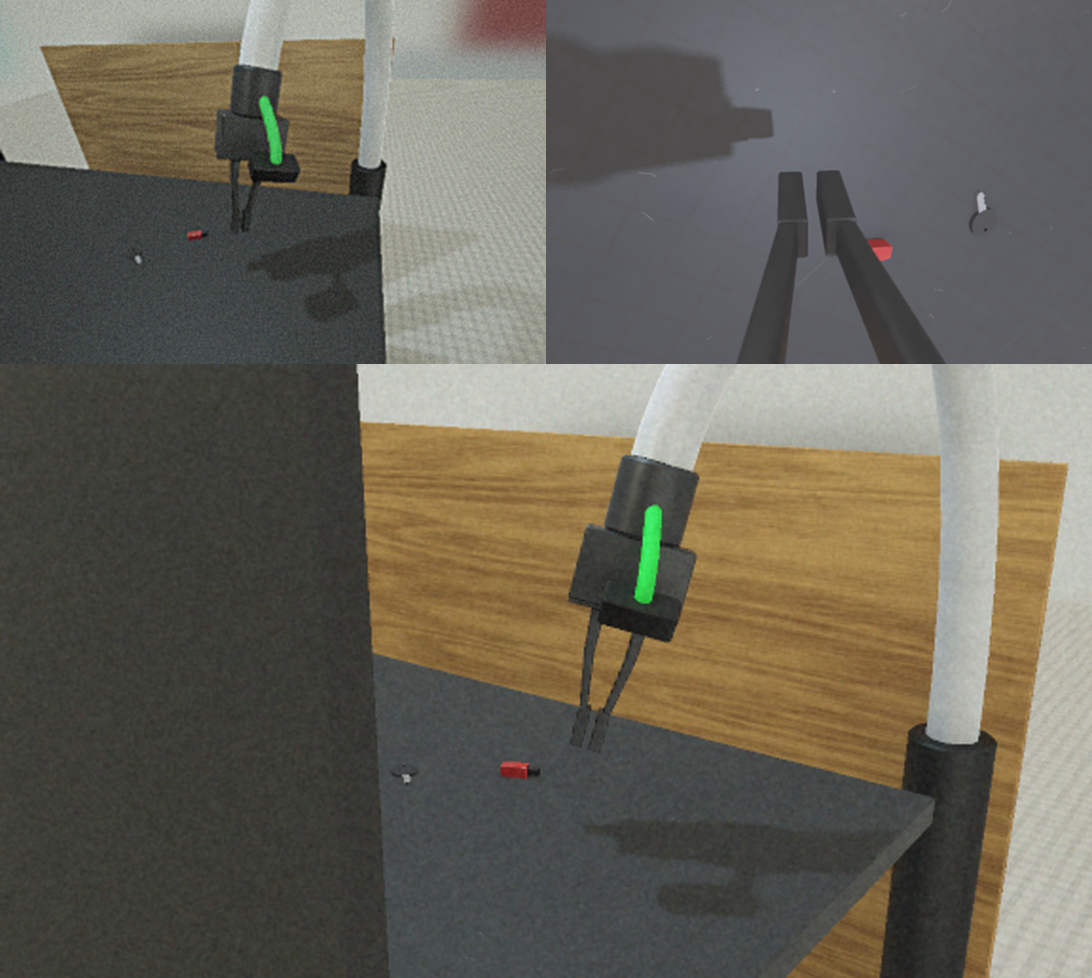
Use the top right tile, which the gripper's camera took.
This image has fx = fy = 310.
Prompt: Quick sanity check: is the key at 982,217 closer than 40 cm to the end effector tips? Return JSON.
Response: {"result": true}

